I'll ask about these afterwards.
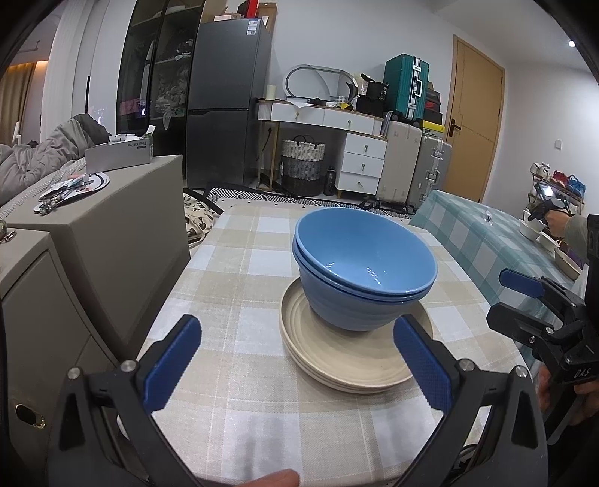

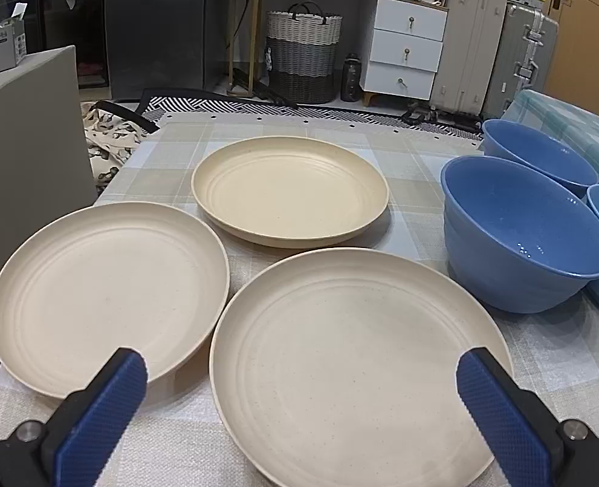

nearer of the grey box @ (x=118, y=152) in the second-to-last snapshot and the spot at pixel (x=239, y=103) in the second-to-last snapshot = The grey box @ (x=118, y=152) in the second-to-last snapshot.
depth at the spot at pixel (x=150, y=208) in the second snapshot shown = 32.0 centimetres.
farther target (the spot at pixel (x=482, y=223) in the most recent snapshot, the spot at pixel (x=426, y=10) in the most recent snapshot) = The spot at pixel (x=426, y=10) in the most recent snapshot.
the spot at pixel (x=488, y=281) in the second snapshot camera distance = 24.7 centimetres.
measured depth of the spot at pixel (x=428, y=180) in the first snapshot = 173.0 centimetres.
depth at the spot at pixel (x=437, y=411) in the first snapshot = 17.8 centimetres.
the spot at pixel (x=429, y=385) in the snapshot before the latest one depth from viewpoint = 6.9 centimetres.
